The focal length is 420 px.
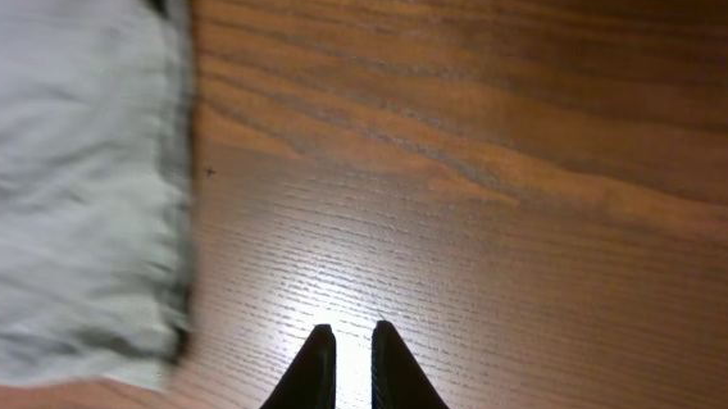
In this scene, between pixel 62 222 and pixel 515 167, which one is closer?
pixel 515 167

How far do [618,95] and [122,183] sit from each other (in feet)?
0.871

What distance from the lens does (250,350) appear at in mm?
241

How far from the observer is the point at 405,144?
206mm

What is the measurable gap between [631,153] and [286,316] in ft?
0.622

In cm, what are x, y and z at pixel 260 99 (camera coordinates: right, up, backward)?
(-5.5, 5.6, -21.8)

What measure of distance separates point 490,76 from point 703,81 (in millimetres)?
86

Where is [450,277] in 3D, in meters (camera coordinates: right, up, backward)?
(0.043, -0.037, -0.211)

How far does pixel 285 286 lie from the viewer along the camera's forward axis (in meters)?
0.231

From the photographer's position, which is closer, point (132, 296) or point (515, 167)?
point (515, 167)

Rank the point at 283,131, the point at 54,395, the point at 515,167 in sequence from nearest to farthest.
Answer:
the point at 515,167 < the point at 283,131 < the point at 54,395

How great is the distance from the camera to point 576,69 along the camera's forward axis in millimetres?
186

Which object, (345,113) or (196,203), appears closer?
(345,113)

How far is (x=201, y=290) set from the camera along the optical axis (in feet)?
0.796

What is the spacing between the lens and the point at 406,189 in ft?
0.687

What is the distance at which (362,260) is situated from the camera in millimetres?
219

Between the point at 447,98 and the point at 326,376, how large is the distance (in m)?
0.159

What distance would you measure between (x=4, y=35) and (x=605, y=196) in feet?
1.145

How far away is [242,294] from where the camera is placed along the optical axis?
0.237 metres

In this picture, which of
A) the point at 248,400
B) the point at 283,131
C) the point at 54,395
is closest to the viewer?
the point at 283,131

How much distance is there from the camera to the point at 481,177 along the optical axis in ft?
0.660

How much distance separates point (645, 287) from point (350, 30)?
0.184m

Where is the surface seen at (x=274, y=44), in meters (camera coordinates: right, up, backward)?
(-0.046, 0.083, -0.213)
